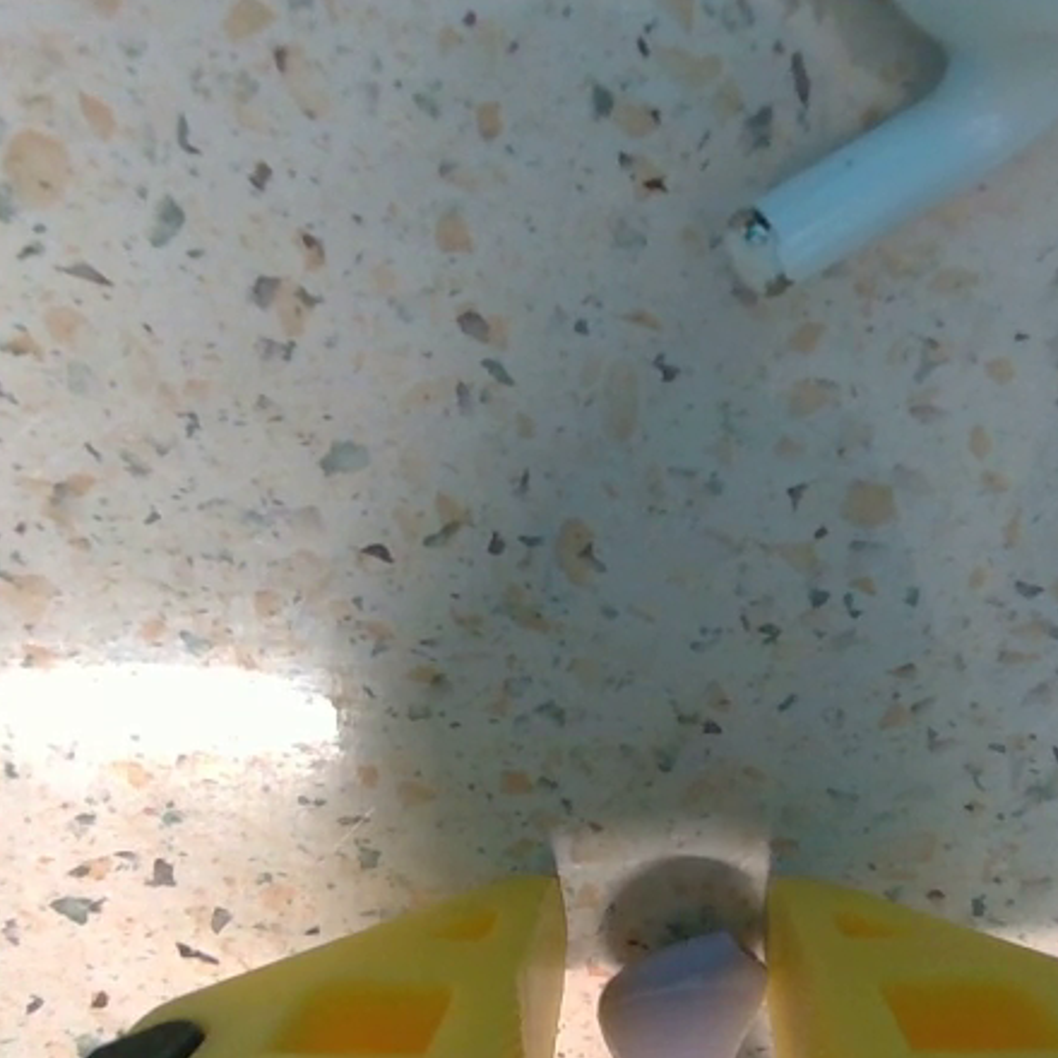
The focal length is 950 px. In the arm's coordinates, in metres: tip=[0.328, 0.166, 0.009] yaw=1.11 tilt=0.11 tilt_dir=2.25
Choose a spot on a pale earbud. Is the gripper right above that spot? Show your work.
Pale earbud: at (676, 1013)
Going straight down, the gripper lands at: (659, 922)
Gap right in the image ≈ 0.001 m
Gap up in the image ≈ -0.004 m
Image right, in the arm's axes = (cos(yaw), sin(yaw)) = (cos(1.11), sin(1.11)) = (0.445, 0.896)
Image up, in the arm's axes = (-sin(yaw), cos(yaw)) = (-0.896, 0.445)
Move = gap right × image right + gap up × image up = 0.001 × (0.445, 0.896) + (-0.004) × (-0.896, 0.445) = (0.004, -0.001) m
Target = tip + move = (0.328, 0.166) + (0.004, -0.001) = (0.332, 0.165) m
Length of the move = √(0.004² + (-0.001)²) = 0.004 m
Lined up (within 0.02 m)? 0.004 < 0.02, so yes
